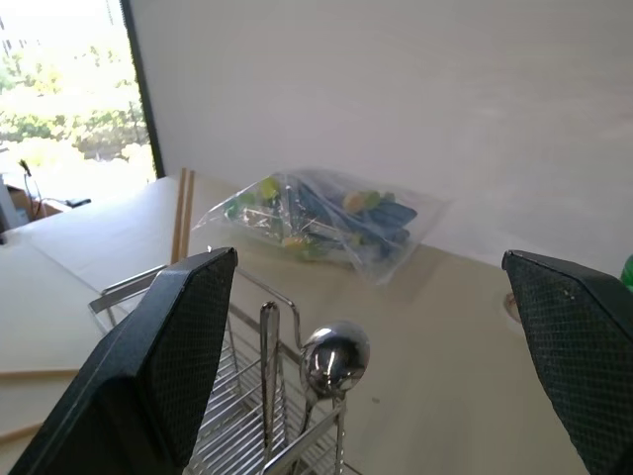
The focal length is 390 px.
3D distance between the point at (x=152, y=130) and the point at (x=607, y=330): 1.275 metres
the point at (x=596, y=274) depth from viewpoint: 0.075 metres
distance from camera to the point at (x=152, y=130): 1.174 metres
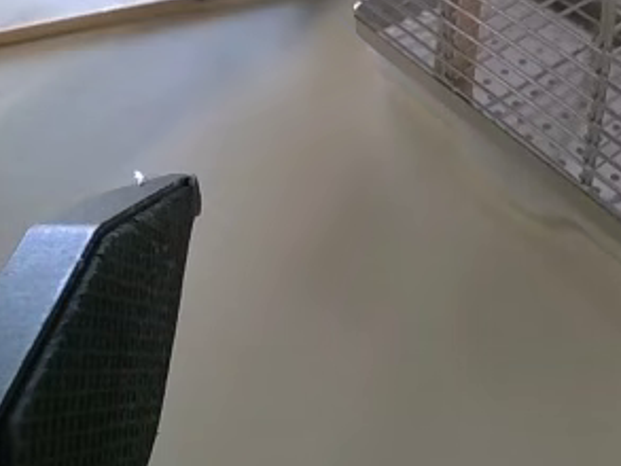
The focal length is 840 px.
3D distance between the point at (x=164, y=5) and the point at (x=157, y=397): 0.354 metres
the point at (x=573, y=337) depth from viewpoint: 0.269 metres
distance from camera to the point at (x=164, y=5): 0.413 metres
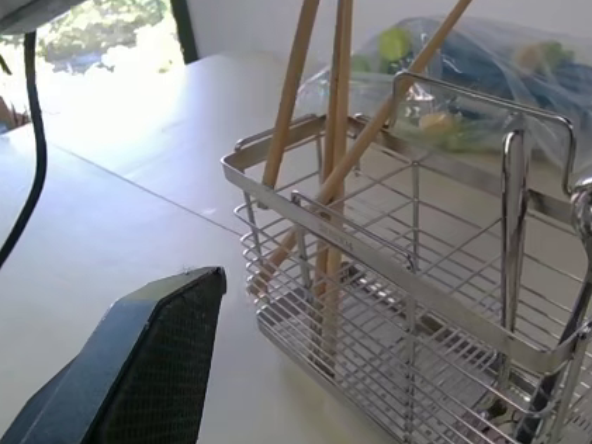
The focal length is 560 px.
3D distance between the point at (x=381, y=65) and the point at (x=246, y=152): 0.359 metres
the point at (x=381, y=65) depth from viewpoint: 0.618 metres
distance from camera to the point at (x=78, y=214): 0.557 metres
